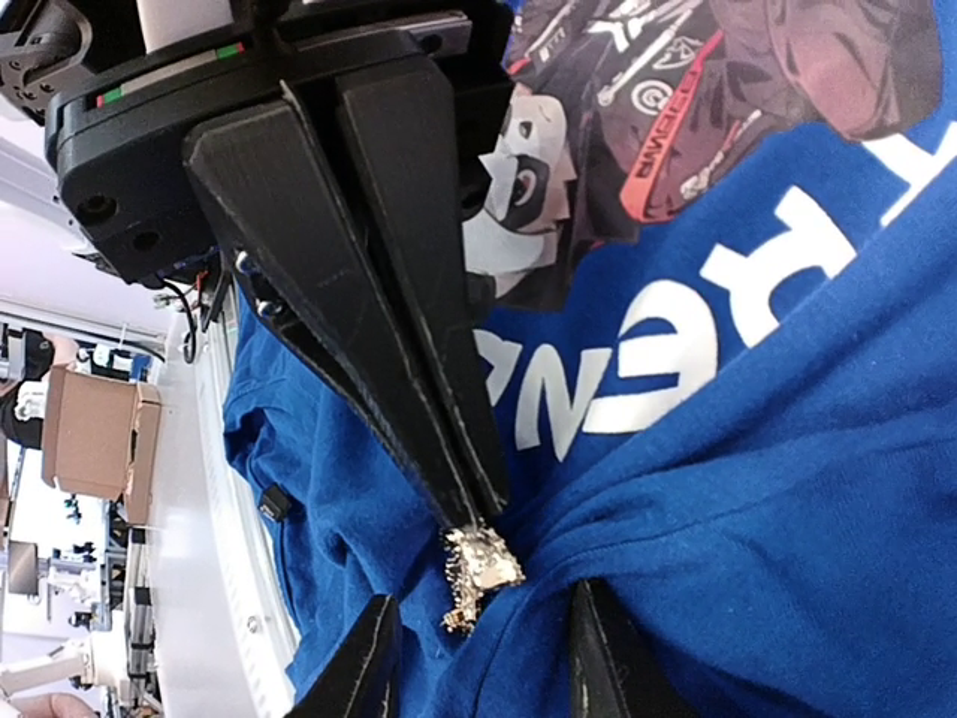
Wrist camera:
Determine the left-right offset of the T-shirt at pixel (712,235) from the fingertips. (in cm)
4.8 centimetres right
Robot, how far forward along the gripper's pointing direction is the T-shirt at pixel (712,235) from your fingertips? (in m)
around 0.033 metres
